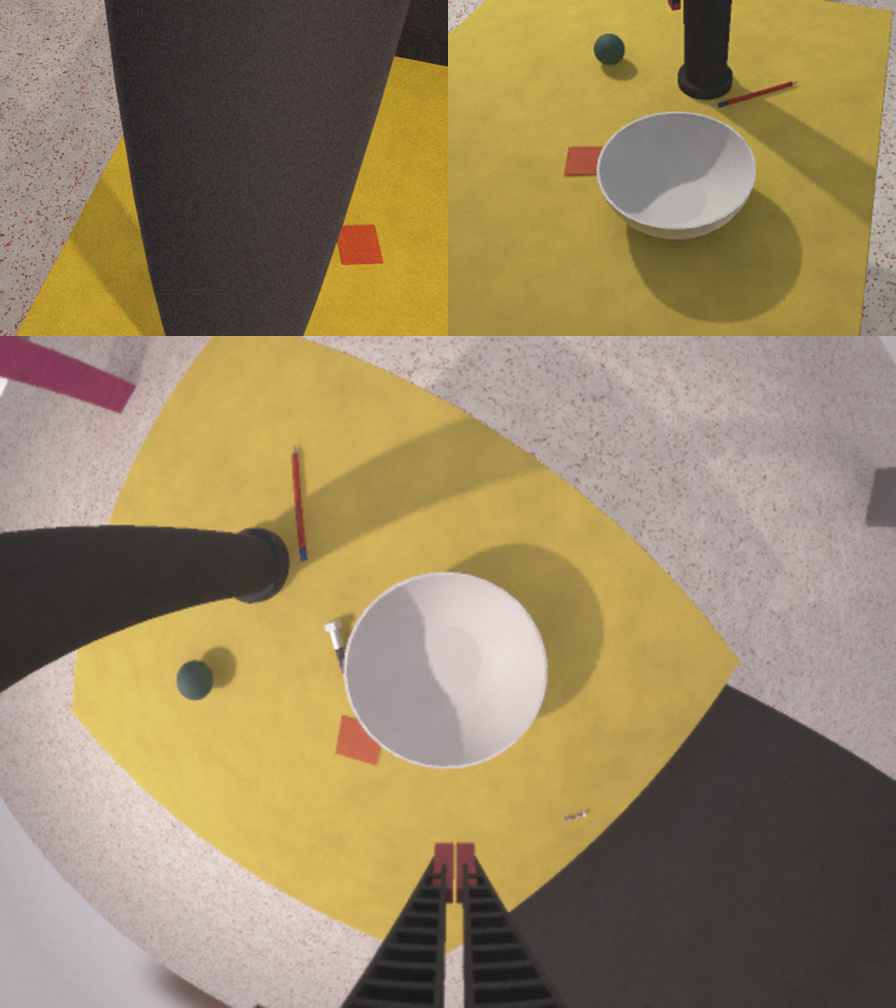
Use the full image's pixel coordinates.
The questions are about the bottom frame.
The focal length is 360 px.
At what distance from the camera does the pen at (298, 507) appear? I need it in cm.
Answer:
I'd say 35 centimeters.
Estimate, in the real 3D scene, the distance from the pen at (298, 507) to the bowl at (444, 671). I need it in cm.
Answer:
25 centimeters or so.
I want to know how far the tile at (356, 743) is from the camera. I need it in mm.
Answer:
It's 432 millimeters away.
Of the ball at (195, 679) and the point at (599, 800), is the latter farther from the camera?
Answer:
Yes.
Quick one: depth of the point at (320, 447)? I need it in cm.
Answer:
It's about 34 centimeters away.
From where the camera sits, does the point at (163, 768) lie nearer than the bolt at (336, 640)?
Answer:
No.
